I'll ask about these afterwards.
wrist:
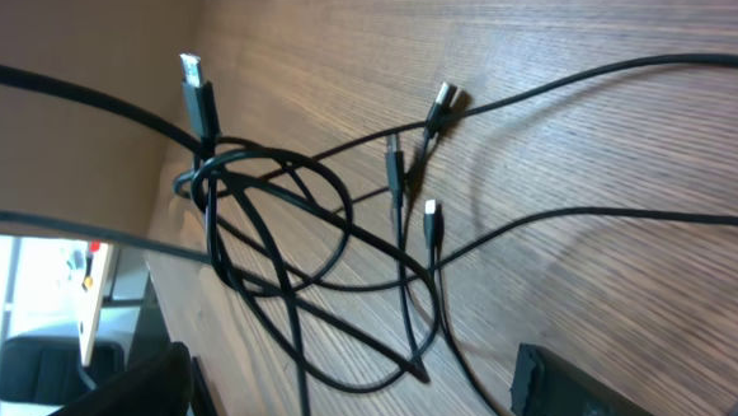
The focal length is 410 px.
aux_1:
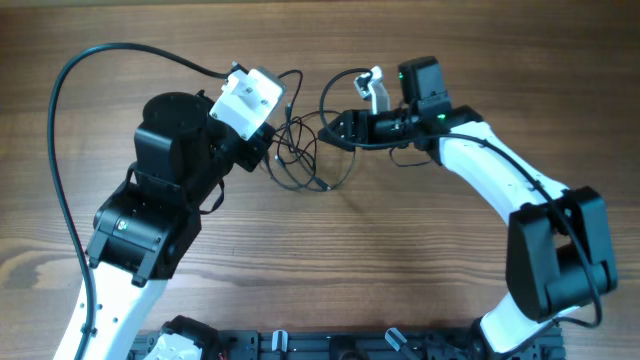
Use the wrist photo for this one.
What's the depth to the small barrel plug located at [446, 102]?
The small barrel plug located at [446, 102] sits about 25.4 cm away.
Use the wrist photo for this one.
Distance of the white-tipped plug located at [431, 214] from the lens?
The camera is 25.2 cm from the white-tipped plug located at [431, 214].
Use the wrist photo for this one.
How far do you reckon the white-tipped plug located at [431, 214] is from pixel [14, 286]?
Approximately 270.8 cm.
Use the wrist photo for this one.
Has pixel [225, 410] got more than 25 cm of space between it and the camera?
yes
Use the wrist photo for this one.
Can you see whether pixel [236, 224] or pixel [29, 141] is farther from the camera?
It's pixel [29, 141].
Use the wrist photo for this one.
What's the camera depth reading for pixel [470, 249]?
I'd say 23.4 cm.
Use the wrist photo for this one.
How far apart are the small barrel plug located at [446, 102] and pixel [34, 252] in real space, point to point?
Estimated: 262.8 cm.
